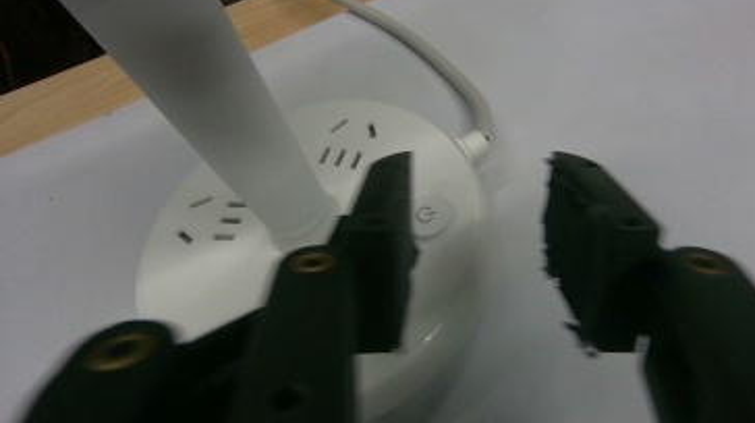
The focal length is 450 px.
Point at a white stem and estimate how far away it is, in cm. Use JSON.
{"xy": [177, 59], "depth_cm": 8.5}
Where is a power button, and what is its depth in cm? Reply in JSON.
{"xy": [428, 214], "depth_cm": 14.5}
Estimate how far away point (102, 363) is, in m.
0.055
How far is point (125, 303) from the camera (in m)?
0.173
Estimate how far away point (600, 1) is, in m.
0.243
